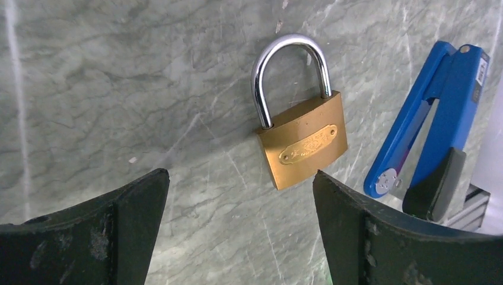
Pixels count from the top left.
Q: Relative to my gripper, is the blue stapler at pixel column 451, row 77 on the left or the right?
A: right
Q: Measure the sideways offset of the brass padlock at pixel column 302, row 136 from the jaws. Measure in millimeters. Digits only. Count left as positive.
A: -41
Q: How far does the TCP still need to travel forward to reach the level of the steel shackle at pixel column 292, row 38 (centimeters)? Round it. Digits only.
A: 7
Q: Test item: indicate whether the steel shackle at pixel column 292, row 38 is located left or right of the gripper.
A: right
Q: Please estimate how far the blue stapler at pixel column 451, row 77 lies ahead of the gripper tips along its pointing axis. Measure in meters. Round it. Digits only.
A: 0.10
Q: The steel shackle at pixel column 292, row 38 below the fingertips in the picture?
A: no
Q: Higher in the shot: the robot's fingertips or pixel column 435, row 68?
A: pixel column 435, row 68
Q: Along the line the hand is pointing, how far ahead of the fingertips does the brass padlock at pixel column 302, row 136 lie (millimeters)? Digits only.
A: 33
